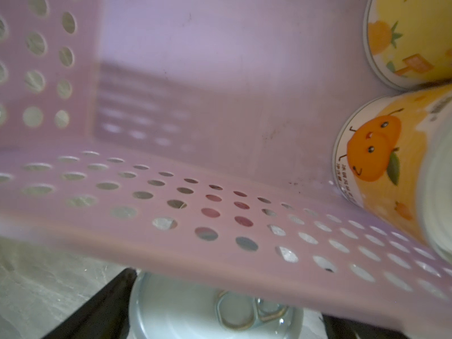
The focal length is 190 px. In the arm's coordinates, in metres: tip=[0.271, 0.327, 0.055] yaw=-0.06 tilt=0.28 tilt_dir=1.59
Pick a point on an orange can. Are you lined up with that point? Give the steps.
Orange can: at (411, 153)
Spot straight below the gripper: (225, 278)
Gap right in the picture ≈ 0.074 m
Gap up in the picture ≈ 0.060 m
Picture right, in the arm's axes = (cos(yaw), sin(yaw)) = (cos(-0.06), sin(-0.06)) = (0.998, -0.060)
Picture up, in the arm's axes = (-sin(yaw), cos(yaw)) = (0.060, 0.998)
Move = gap right × picture right + gap up × picture up = 0.074 × (0.998, -0.060) + 0.060 × (0.060, 0.998) = (0.077, 0.055) m
Target = tip + move = (0.271, 0.327) + (0.077, 0.055) = (0.348, 0.382) m
Length of the move = √(0.077² + 0.055²) = 0.095 m
Lined up (within 0.02 m)? 0.095 ≥ 0.02, so no
